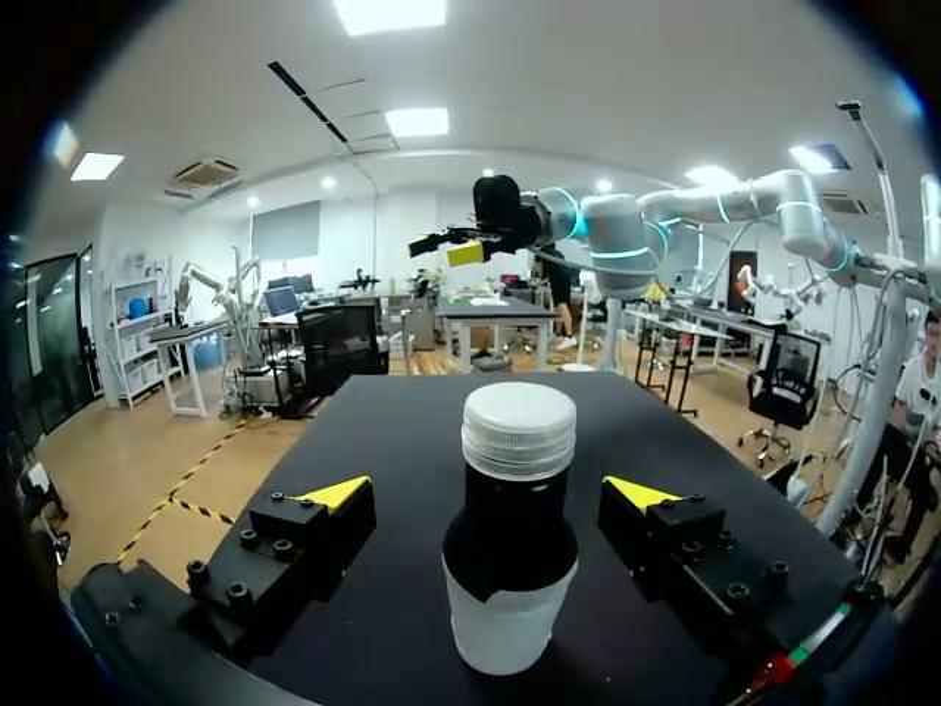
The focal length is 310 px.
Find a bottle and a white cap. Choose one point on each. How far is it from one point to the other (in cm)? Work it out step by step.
Bottle: at (510, 575), depth ≈ 10.0 cm
White cap: at (518, 427), depth ≈ 9.7 cm
Difference across the image ≈ 6.2 cm
Depth difference = 10.0 − 9.7 = 0.3 cm
Distance = √(difference across the image² + depth difference²) = √(6.2² + 0.3²) = 6.2 cm
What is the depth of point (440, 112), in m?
2.064
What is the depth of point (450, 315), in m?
1.708
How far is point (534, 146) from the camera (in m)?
2.719
